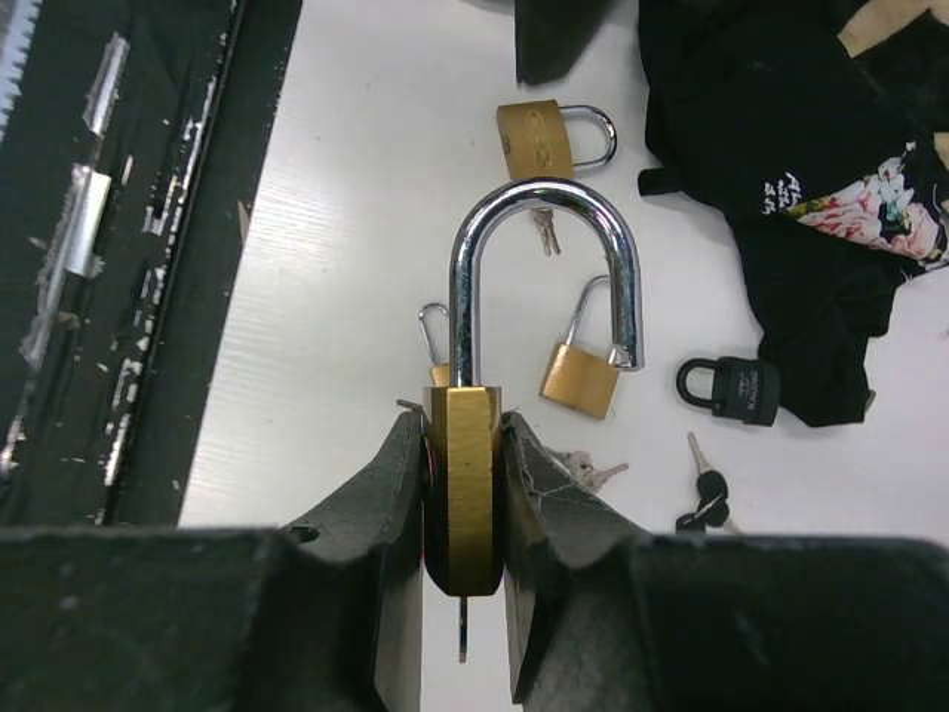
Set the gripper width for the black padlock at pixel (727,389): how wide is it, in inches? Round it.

2

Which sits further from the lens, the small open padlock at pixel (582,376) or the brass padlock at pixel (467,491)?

small open padlock

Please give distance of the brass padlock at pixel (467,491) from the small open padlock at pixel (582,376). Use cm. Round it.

36

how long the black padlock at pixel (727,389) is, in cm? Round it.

9

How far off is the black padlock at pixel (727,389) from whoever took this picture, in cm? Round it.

48

